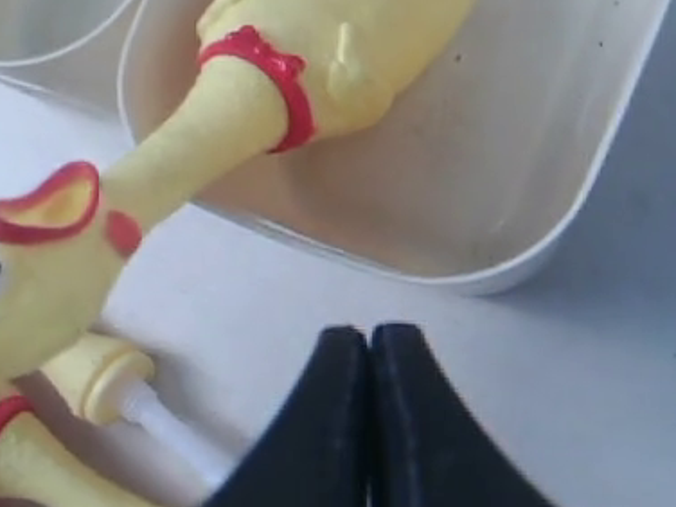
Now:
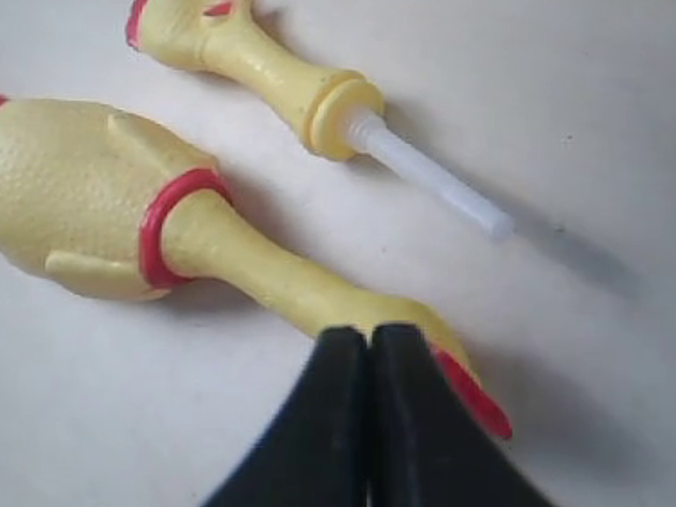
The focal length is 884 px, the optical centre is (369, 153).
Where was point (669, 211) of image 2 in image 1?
hidden
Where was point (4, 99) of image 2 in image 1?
out of view
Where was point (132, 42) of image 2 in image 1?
out of view
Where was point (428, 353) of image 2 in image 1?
on the gripper
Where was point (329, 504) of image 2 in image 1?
on the gripper
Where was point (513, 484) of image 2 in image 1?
on the gripper
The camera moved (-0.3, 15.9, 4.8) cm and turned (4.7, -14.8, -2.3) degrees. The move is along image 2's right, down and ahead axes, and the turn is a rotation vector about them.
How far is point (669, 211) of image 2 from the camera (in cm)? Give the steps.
Same point in image 1: hidden, so can't triangulate
Depth ≈ 33.2 cm
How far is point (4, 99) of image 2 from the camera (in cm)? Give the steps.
Same point in image 1: out of view, so can't triangulate
Depth ≈ 51.2 cm
